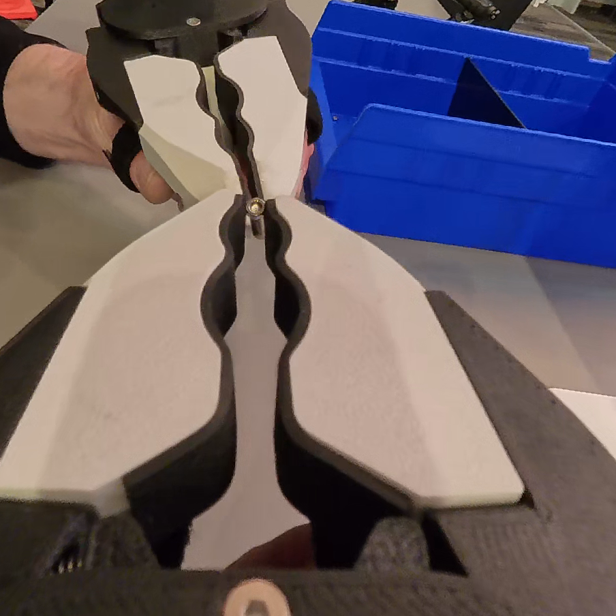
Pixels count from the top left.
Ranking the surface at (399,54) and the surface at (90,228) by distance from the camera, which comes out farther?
The surface at (399,54), by depth.

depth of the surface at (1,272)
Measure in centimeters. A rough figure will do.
Close to 29 cm.

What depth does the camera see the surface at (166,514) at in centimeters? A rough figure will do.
About 7 cm from the camera.

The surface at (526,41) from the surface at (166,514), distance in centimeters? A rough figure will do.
Somewhere around 54 cm.

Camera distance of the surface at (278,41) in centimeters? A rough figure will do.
Its depth is about 21 cm.

